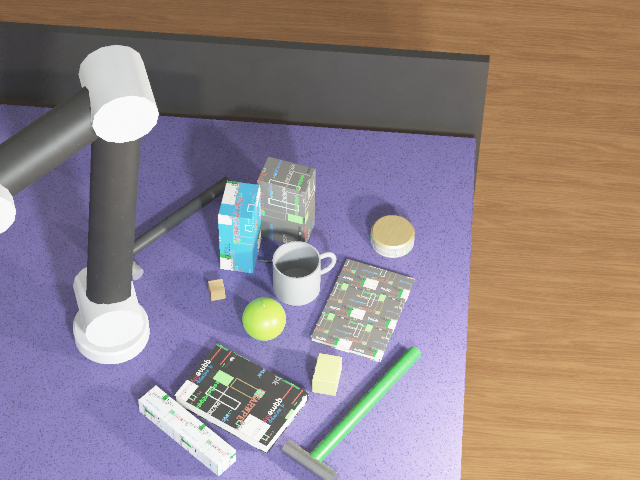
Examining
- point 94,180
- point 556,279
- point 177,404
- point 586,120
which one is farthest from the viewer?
point 586,120

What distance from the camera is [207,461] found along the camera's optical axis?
3349 mm

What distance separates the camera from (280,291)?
3577 mm

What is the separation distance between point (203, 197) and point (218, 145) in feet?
0.531

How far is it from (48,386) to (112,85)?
2.362 feet

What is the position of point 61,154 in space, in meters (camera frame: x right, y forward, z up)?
(-0.413, 3.029, 0.137)

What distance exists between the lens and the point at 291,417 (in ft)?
11.229

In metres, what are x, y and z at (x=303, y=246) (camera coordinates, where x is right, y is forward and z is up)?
(-0.031, 3.588, -0.012)

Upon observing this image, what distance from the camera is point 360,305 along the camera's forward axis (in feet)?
11.746

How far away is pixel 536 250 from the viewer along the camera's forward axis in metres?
4.535

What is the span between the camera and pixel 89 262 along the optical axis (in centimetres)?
335.0

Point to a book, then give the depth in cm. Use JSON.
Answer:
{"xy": [362, 310], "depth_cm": 357.3}

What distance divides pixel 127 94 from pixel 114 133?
0.084 metres

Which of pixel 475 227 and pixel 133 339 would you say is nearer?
pixel 133 339

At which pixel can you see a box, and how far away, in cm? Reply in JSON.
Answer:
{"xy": [287, 200], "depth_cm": 358.3}

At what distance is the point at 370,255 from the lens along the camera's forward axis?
3669 mm

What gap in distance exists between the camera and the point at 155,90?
12.666 feet

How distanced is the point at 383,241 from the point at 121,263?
570 millimetres

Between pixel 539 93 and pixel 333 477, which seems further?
pixel 539 93
